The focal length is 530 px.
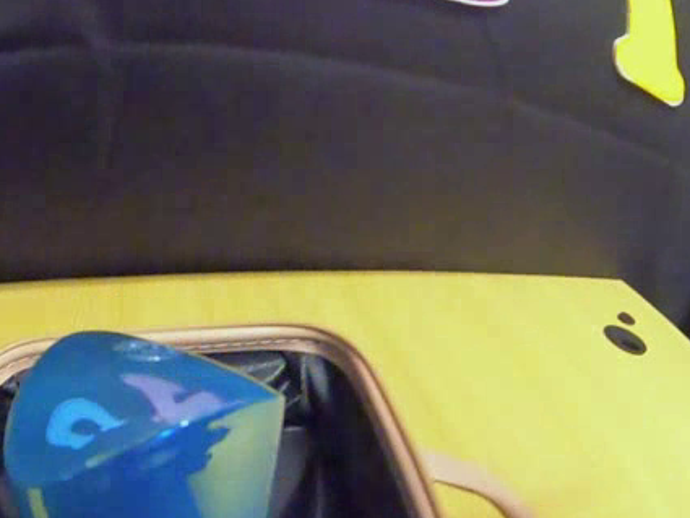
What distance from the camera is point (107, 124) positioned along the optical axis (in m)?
0.351

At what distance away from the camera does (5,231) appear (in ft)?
1.229

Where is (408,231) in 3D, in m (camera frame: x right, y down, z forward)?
(0.063, -0.032, 0.515)

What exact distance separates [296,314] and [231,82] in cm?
23.7

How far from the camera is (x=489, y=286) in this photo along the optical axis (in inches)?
22.91

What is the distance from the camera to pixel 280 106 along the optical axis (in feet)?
1.284

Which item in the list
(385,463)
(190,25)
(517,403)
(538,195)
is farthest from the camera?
(538,195)

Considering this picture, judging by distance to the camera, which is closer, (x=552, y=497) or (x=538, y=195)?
(x=552, y=497)

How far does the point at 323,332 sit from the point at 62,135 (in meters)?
0.247

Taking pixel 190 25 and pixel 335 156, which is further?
pixel 335 156

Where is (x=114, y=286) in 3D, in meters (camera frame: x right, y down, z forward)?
(-0.219, 0.026, 0.471)

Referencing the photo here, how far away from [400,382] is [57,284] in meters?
0.338

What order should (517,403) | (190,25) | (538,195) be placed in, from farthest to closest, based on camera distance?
(538,195), (517,403), (190,25)

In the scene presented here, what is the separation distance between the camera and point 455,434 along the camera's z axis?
14.84 inches

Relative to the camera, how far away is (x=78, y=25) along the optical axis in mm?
296

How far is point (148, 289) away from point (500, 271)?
0.391 metres

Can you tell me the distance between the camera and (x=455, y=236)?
0.539 m

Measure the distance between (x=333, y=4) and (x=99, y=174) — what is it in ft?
0.780

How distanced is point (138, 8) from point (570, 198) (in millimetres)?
466

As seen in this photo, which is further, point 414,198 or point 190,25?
point 414,198

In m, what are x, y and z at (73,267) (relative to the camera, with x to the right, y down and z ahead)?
(-0.238, 0.002, 0.425)

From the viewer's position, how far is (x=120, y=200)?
39.6 centimetres

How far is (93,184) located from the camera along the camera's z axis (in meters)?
0.378
